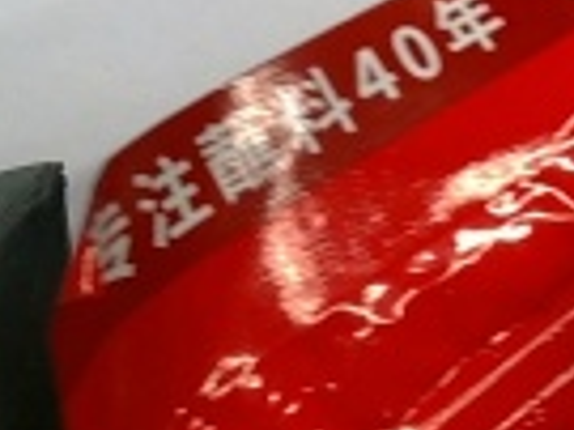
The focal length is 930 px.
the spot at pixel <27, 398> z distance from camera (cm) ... 9.0
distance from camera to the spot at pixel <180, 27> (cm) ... 12.9
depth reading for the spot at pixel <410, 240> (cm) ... 9.4
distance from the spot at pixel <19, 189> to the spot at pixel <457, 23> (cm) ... 4.9
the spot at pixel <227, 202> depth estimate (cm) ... 8.9
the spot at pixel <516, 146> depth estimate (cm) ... 9.9
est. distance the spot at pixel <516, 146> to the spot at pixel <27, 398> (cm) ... 5.6
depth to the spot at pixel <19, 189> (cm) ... 9.5
